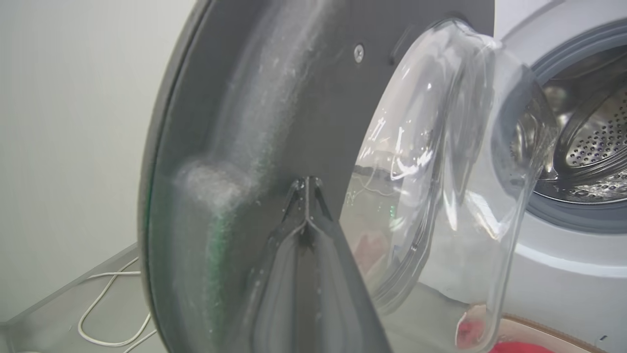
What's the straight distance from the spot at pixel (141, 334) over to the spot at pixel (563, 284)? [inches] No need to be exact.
40 in
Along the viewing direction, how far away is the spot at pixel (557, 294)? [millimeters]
455 mm
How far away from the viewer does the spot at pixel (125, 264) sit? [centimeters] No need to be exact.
88 cm
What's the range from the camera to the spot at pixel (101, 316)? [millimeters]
693 mm
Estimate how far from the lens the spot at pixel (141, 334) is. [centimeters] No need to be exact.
64 cm
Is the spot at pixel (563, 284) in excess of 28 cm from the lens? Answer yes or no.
Yes
